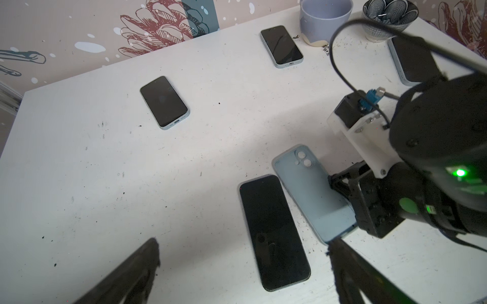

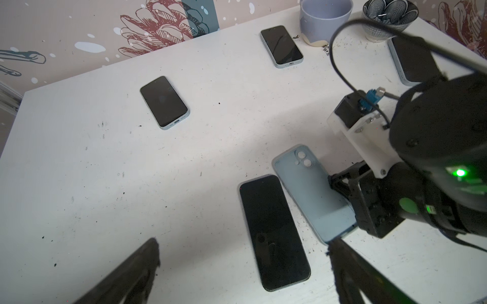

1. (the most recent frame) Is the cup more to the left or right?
right
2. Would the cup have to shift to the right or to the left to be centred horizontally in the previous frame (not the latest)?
left
